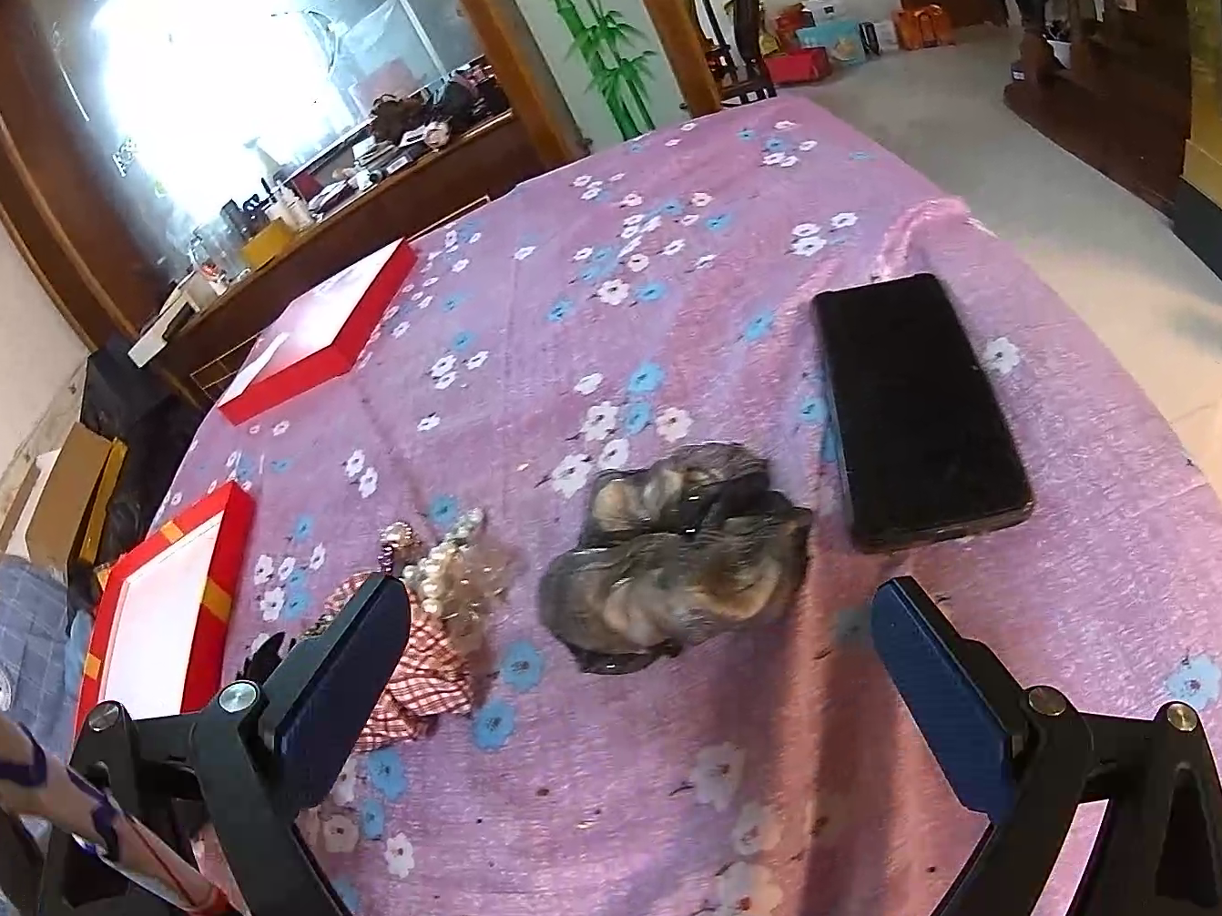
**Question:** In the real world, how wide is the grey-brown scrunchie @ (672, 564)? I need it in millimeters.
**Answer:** 89 mm.

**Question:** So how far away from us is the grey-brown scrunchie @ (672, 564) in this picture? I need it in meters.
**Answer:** 0.160 m.

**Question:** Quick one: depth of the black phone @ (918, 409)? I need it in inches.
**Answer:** 8.8 in.

